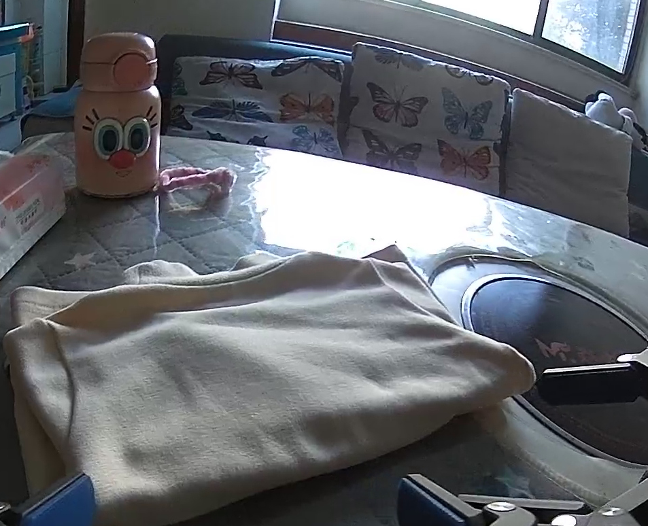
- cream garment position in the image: 243,376
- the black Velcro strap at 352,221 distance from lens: Not in this picture.
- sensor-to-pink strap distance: 0.47 m.
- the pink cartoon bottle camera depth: 0.41 m.
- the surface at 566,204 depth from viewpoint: 1.88 m.
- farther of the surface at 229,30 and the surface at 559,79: The surface at 559,79.
